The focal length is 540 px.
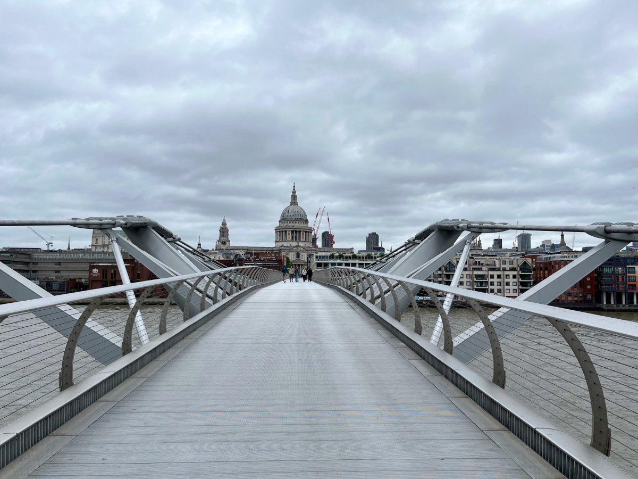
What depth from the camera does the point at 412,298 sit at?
7.37 metres

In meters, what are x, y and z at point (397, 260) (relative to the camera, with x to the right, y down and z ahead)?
(3.40, 0.91, 23.39)

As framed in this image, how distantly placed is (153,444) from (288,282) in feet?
136

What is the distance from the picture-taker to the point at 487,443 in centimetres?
378

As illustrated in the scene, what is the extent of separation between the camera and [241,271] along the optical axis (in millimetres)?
23547

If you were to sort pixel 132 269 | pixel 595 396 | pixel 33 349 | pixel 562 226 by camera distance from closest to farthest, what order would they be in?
pixel 595 396 → pixel 562 226 → pixel 33 349 → pixel 132 269

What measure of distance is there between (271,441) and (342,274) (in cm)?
2169

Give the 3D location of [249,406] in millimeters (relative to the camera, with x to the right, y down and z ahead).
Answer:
(-608, 1455, 4695)

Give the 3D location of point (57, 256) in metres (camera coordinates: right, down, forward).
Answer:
(-16.21, 1.07, 33.47)

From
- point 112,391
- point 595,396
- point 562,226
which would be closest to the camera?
point 595,396

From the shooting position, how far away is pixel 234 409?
462cm

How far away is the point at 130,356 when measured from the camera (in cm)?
608

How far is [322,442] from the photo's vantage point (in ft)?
12.5

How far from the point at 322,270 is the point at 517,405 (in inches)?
1653

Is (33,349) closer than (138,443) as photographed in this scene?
No

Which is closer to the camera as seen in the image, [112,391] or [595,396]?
[595,396]

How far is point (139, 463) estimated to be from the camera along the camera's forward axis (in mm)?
3408

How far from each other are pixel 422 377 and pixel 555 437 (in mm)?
2499

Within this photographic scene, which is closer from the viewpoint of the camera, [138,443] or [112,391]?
[138,443]

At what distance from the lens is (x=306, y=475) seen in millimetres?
3260

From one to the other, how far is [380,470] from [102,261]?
31.9 metres

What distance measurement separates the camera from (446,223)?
19.6 metres

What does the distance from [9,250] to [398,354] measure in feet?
104
